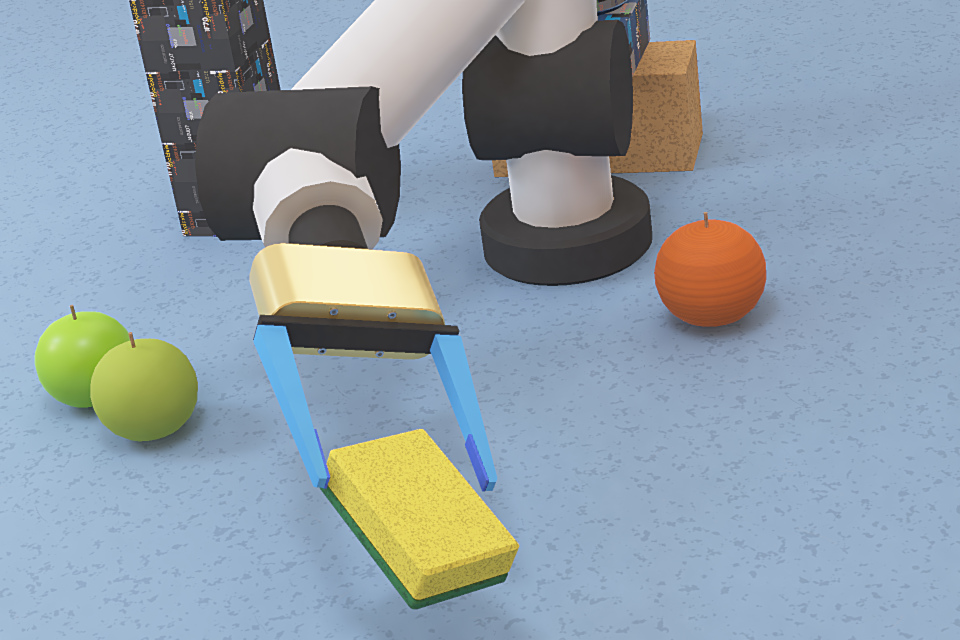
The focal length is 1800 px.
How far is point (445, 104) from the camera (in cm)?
160.3
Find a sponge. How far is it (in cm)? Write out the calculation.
Position in the image: (418, 518)
Opposite edges: (363, 442), (475, 590)
Apparent size = sqrt((475 - 363)^2 + (590 - 442)^2) = 186 px
Real size: about 9.4 cm
Distance = focal length * real size / apparent size = 1800 * 9.4 / 186 = 91.0 cm
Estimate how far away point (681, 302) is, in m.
1.16
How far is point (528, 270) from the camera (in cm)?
126.2
